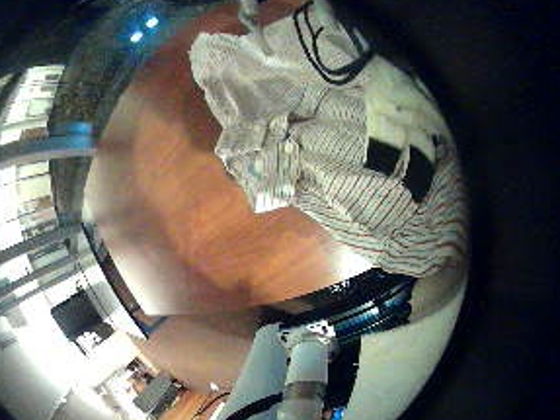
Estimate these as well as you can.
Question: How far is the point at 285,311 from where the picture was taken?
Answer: approx. 1.062 m

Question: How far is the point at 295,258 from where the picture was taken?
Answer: approx. 0.227 m

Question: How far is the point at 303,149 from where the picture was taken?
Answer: approx. 0.185 m

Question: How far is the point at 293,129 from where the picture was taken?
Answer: approx. 0.180 m

